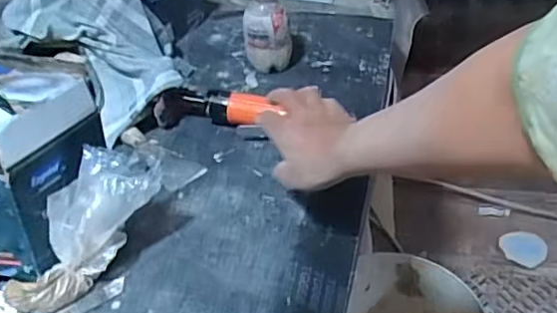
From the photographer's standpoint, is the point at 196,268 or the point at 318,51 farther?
the point at 318,51

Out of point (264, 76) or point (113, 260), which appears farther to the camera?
point (264, 76)

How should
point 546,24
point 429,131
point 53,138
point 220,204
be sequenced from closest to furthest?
point 546,24 → point 429,131 → point 53,138 → point 220,204

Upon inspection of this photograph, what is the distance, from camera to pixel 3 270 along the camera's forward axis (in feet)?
1.851

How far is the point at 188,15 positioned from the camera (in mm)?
958

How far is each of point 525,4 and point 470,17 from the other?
0.624 feet

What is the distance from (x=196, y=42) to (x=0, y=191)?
492 mm

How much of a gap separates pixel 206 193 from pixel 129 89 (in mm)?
216

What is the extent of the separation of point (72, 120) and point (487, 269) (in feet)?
3.660

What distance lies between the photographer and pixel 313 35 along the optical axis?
94.5 centimetres

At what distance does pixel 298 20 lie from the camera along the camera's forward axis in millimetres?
990

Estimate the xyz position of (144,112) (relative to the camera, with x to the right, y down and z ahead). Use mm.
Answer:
(-171, -58, 755)

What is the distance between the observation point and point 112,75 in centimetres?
80.7

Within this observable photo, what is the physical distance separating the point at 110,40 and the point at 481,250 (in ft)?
3.332

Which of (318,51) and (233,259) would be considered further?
(318,51)

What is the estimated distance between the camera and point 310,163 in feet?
1.681

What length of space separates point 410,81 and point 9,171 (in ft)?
3.460

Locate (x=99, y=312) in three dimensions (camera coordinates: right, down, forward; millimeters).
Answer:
(-164, 143, 549)

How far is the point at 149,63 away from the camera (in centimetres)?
75.8

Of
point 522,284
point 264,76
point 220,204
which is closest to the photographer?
point 220,204

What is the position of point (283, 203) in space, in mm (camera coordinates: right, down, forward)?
(6, 51, 630)

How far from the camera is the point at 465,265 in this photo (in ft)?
4.586

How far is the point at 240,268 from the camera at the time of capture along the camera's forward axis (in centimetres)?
57.1
